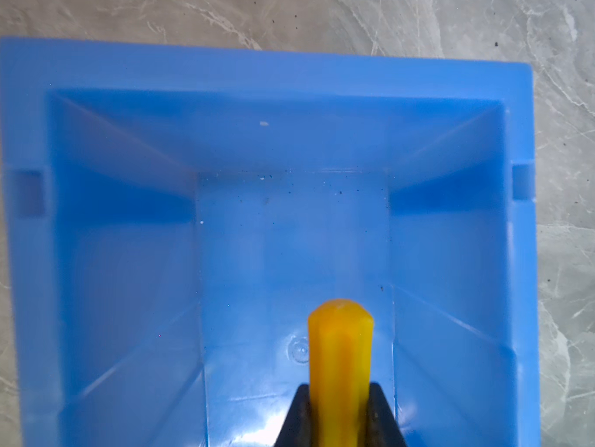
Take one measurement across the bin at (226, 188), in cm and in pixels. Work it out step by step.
Physical size ≈ 16.2 cm
Edge pixels: (10, 269), (536, 267)
Size in the image = √((536 − 10)² + (269 − 267)²) = 526 px
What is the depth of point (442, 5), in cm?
21.3
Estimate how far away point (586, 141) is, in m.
0.238
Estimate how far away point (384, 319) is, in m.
0.212
